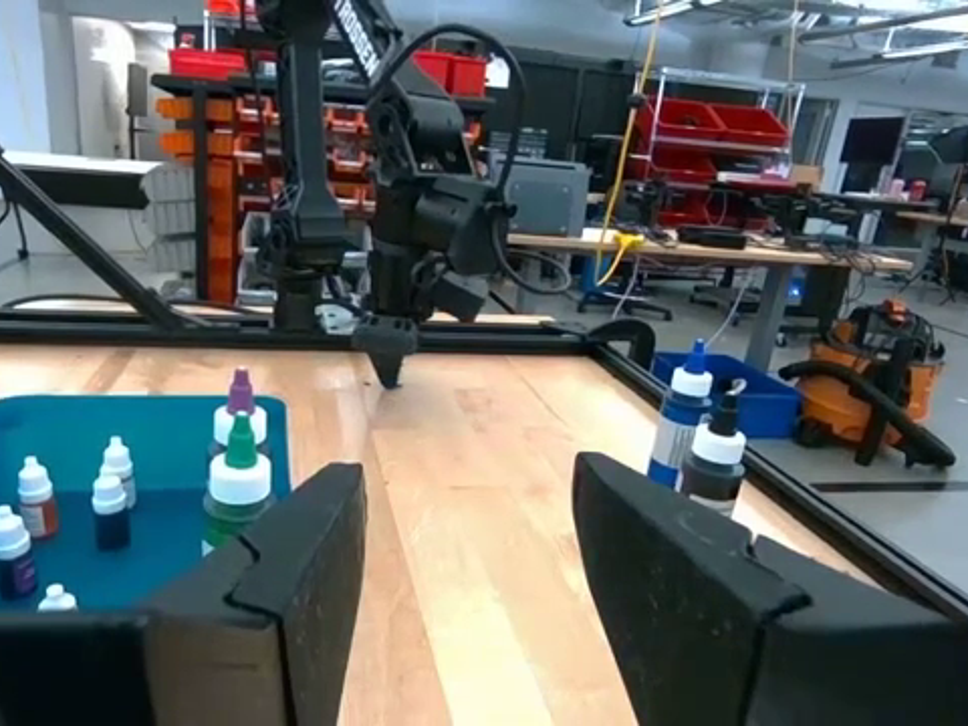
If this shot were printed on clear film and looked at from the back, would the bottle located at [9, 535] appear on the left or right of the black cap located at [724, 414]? Right
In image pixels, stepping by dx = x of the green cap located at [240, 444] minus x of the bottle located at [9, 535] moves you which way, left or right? Right
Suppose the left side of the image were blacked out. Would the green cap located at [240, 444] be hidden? Yes
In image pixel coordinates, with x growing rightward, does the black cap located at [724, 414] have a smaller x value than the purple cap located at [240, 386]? No
